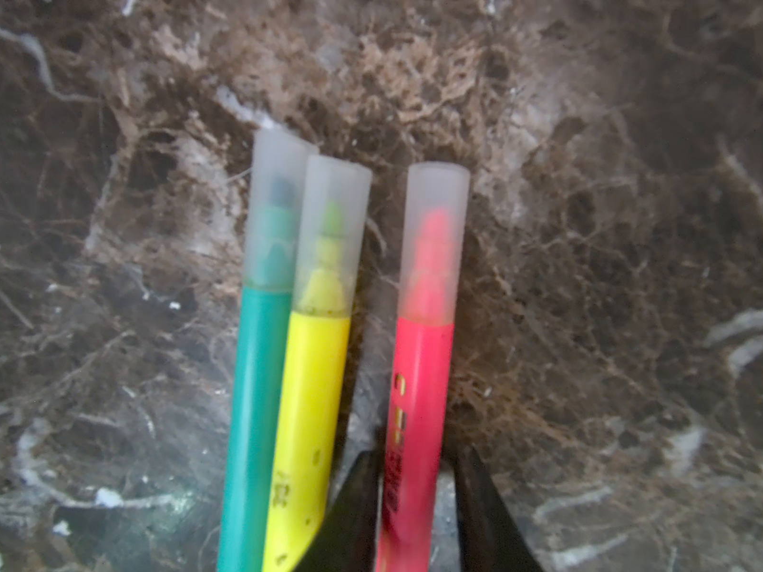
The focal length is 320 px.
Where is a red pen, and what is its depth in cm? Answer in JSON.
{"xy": [425, 316], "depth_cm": 7.9}
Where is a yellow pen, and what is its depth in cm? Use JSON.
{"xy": [336, 193], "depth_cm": 7.6}
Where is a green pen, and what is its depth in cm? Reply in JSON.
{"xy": [270, 209], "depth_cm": 7.9}
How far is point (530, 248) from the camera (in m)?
0.087
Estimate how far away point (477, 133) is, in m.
0.084
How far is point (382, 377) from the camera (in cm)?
9.6
